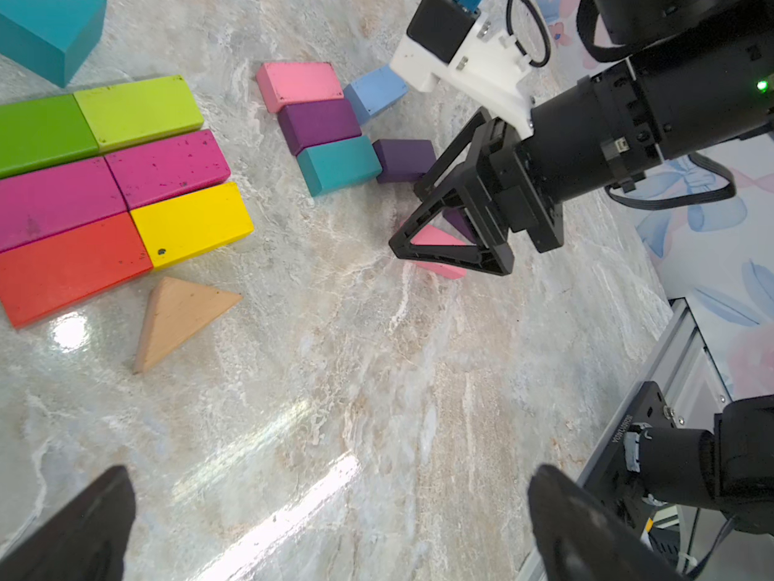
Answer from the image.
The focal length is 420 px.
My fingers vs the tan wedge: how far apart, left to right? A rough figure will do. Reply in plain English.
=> The horizontal offset in the image from the tool tip to the tan wedge is 72 mm to the left.
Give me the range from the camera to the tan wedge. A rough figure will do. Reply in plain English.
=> In camera coordinates, the tan wedge has a depth of 193 mm.
